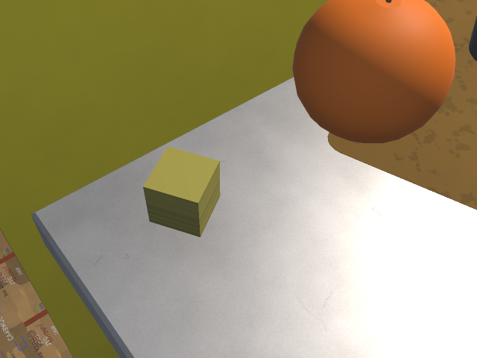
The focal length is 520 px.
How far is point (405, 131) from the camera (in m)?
0.247
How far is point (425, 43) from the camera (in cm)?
22.6
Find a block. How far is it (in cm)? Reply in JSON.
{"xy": [182, 191], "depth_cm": 22.0}
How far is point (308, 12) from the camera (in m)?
0.560
